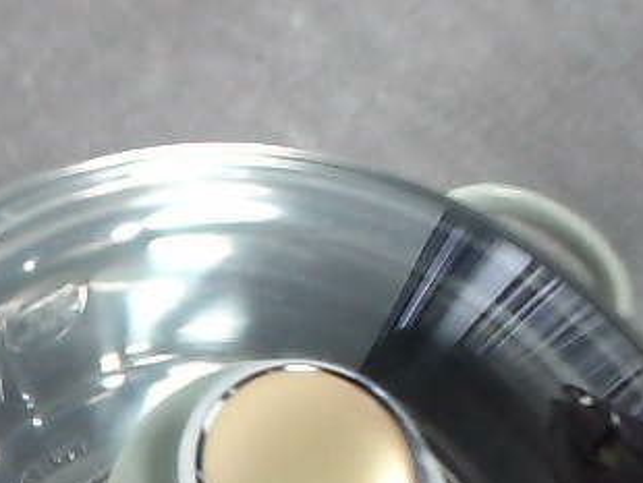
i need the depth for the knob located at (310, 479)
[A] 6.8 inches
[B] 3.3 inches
A
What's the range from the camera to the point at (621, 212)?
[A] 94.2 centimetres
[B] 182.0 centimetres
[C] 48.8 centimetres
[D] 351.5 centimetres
C
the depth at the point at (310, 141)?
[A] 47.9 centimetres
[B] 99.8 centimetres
A
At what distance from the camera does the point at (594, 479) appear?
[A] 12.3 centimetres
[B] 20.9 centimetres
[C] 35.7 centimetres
A
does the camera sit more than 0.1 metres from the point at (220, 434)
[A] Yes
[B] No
A
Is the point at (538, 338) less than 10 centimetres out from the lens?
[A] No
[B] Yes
A
